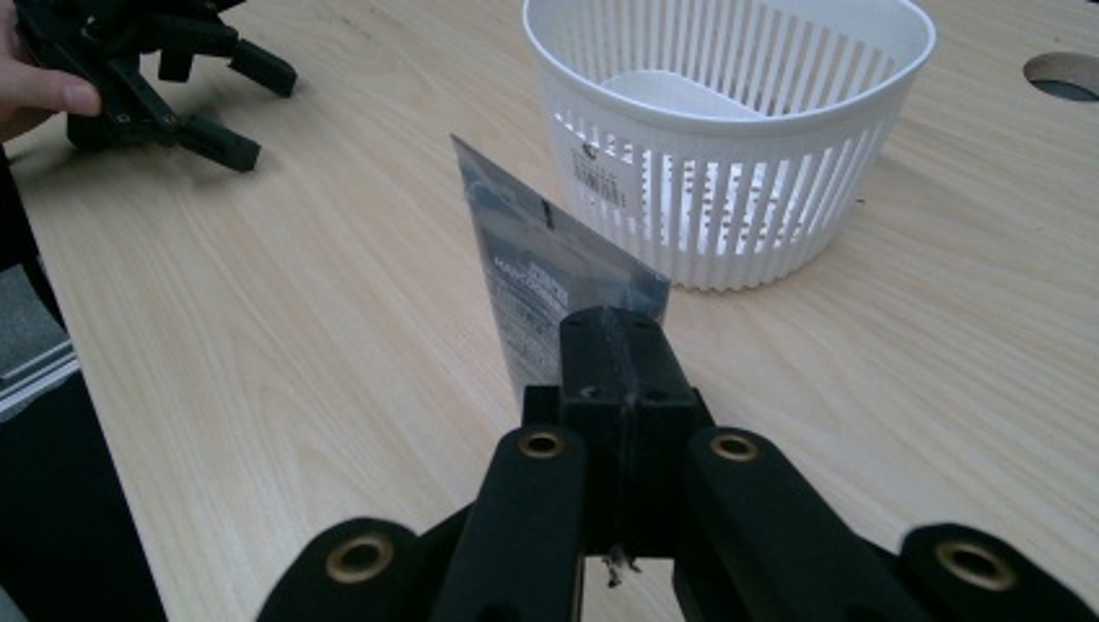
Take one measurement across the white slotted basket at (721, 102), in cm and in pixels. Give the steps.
Actual span: about 12.7 cm
Opposite edges: (553, 145), (879, 145)
Span in the image = 879 - 553 = 326 px
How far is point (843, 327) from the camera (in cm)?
24.5
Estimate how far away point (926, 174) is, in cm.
29.1
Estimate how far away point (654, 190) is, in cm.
21.8
